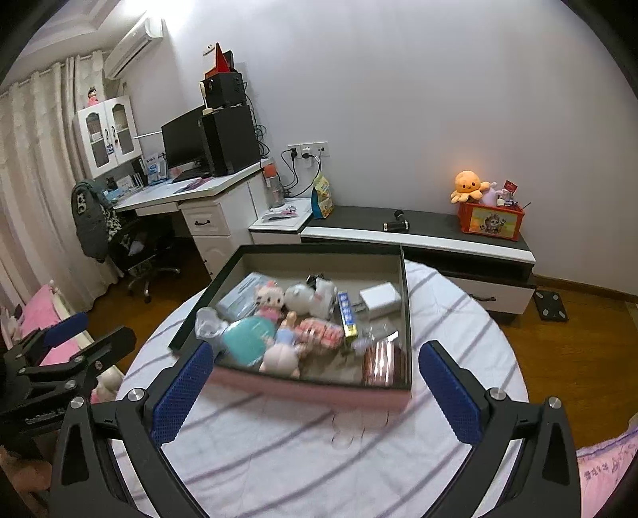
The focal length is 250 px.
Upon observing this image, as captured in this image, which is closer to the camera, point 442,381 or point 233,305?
point 442,381

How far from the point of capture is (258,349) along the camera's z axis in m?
0.264

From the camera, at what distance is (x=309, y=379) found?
21.1 centimetres

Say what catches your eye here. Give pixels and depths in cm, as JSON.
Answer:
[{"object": "shallow pink-sided box", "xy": [311, 389], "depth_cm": 21.8}, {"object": "white charger", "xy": [379, 299], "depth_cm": 32.1}, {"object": "teal round case", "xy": [249, 339], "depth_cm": 26.6}, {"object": "orange toy box", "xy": [490, 219], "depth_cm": 92.0}, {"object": "doll", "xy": [281, 352], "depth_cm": 25.6}, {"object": "striped cloth", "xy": [302, 450], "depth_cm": 20.0}]

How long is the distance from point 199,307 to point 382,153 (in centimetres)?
118.8

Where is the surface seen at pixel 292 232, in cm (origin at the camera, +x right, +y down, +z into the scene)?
(-11.0, -20.3, 119.7)

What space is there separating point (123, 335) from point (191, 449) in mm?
179

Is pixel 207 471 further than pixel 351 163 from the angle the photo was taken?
No

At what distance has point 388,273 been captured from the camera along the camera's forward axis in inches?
15.03

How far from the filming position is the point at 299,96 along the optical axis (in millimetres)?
1089

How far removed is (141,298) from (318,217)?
1.554 meters

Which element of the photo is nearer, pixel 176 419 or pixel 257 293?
pixel 176 419

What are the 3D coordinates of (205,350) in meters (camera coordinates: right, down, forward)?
(-0.049, 0.035, 0.099)

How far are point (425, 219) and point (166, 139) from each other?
179.4 centimetres

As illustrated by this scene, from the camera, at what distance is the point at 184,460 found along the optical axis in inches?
7.30

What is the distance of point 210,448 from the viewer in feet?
0.661

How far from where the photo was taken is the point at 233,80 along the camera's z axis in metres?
0.969

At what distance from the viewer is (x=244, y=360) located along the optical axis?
25.6 centimetres
